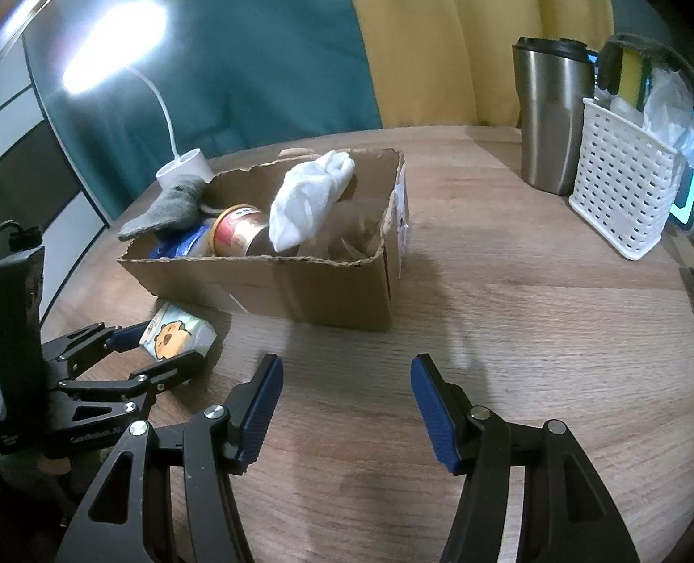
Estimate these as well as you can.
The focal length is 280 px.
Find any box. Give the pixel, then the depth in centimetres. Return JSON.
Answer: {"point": [305, 284], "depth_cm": 14.6}
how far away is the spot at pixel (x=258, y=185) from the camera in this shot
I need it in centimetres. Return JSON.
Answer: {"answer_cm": 24.8}
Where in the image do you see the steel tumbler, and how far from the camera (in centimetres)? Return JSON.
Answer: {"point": [552, 114], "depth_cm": 16.4}
